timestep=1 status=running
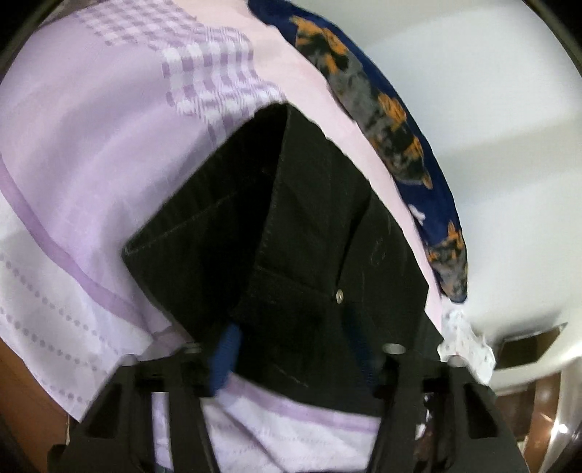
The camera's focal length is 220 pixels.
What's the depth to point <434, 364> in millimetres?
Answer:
The depth is 61 mm.
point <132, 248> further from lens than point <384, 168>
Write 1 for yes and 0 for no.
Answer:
0
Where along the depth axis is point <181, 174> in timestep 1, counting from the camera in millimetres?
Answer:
Looks like 125 mm.
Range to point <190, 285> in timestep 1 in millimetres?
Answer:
106 mm.
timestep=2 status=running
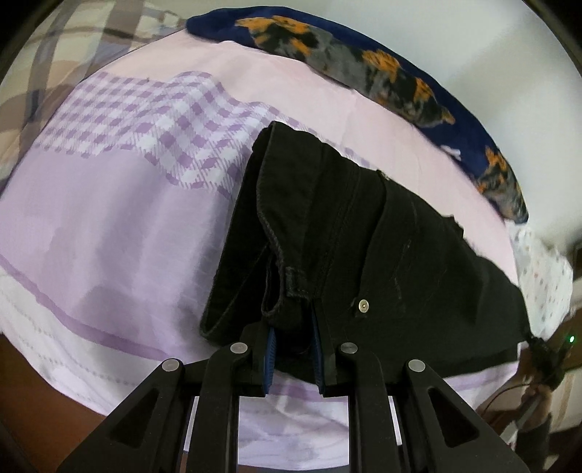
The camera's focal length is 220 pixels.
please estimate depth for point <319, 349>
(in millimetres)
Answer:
Close to 77 mm.
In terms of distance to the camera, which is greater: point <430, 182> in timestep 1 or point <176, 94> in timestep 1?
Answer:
My answer is point <430, 182> in timestep 1.
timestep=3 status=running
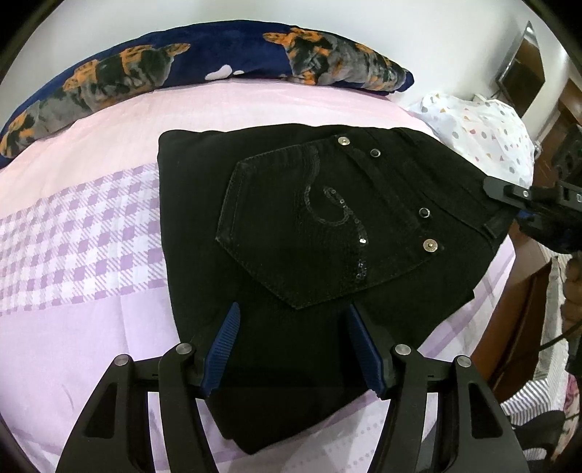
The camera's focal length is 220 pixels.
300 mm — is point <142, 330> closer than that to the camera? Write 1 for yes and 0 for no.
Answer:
1
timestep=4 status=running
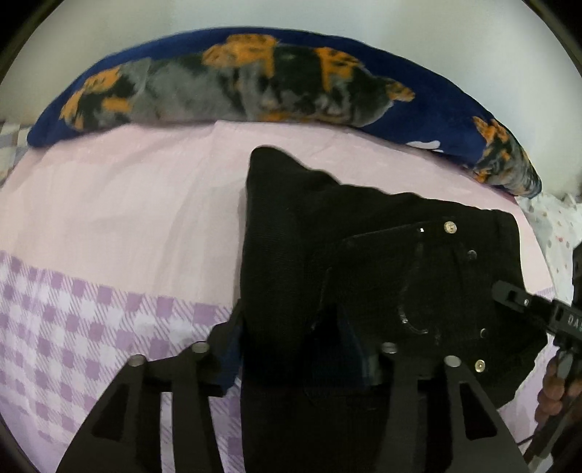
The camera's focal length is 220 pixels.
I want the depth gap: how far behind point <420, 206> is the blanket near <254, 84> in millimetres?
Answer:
It's 39 mm farther away.
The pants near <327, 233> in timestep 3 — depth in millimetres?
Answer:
Close to 139 mm.
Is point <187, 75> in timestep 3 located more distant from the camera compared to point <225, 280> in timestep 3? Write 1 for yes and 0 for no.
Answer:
1
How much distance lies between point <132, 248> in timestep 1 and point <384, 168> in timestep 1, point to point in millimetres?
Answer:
Around 475 mm, point to point.
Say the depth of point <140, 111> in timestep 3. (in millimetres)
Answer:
Somewhere near 234 mm.
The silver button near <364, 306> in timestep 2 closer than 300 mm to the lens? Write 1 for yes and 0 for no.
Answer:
1
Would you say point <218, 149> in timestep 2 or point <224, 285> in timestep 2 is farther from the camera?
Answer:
Point <218, 149> in timestep 2.
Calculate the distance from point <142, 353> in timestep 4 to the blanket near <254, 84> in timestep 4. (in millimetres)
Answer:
Roughly 245 mm in a straight line.
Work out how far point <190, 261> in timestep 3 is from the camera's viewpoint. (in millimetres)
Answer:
Approximately 126 mm.
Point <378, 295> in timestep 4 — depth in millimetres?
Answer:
Looks like 117 mm.
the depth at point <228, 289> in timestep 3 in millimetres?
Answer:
Close to 121 mm.
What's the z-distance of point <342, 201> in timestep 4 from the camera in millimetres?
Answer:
That's 126 mm.
